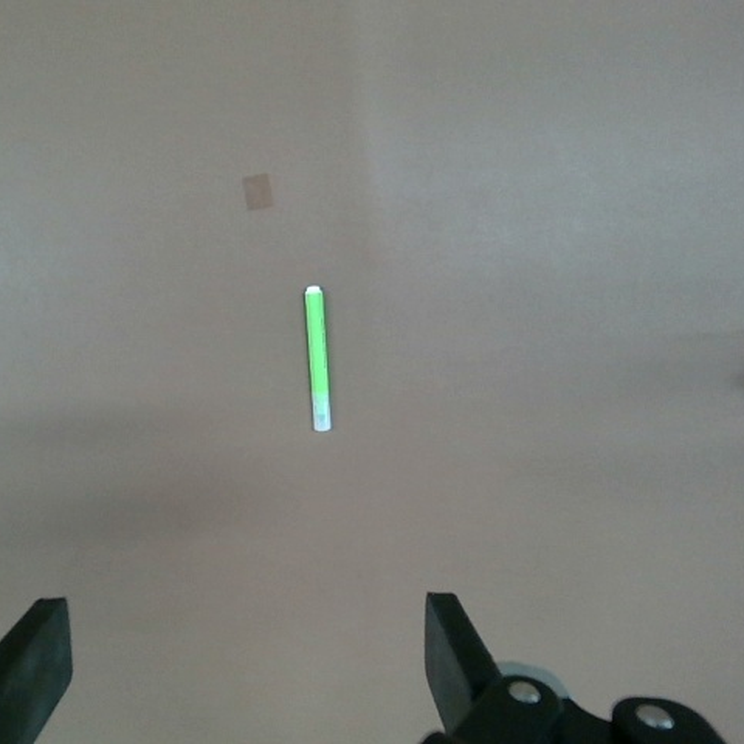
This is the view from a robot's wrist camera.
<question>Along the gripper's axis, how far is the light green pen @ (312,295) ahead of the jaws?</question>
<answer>Roughly 15.3 in.</answer>
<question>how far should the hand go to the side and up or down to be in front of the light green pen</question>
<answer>1.2 in to the right / 4.1 in up.</answer>
